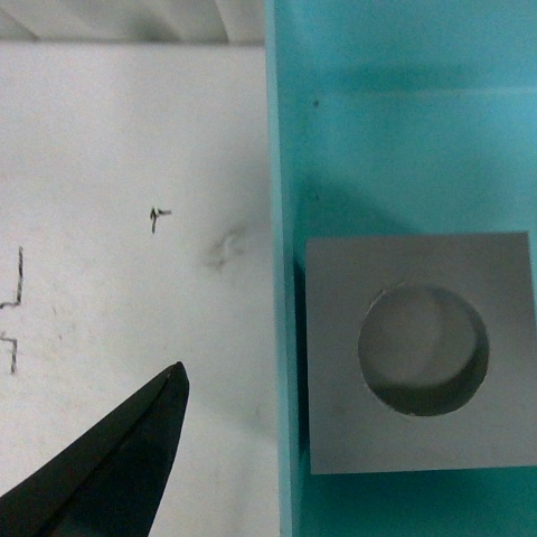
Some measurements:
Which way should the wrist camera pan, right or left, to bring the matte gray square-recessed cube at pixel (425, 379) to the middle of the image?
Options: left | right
right
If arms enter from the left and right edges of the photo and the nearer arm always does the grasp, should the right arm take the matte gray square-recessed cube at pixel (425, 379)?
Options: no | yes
yes
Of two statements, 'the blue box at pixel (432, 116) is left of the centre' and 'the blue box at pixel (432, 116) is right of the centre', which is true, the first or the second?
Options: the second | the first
the second
